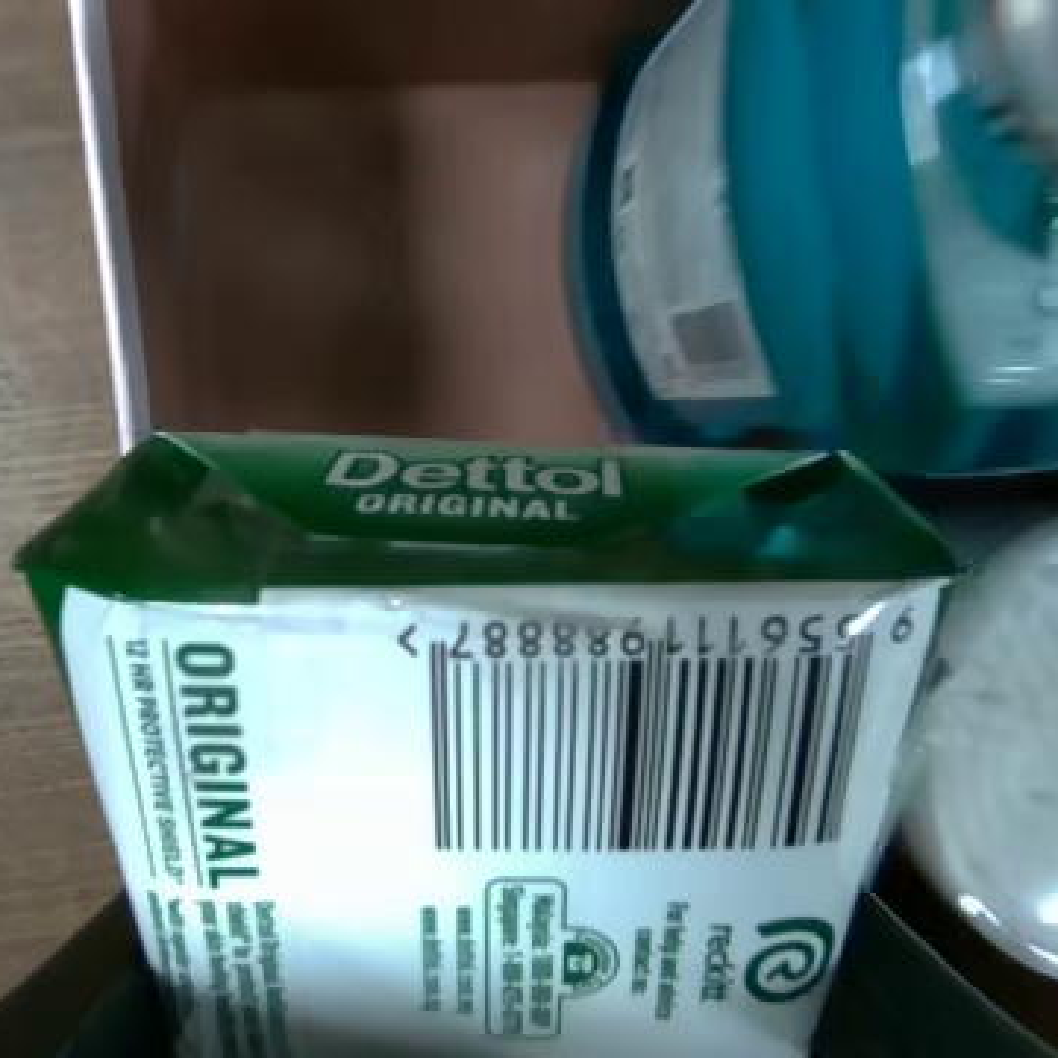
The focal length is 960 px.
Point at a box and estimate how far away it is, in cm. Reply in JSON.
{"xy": [486, 768], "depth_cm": 5.7}
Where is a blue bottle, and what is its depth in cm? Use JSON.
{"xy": [827, 265], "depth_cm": 11.2}
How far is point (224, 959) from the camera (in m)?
0.063
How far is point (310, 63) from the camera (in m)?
0.196
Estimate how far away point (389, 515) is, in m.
0.061
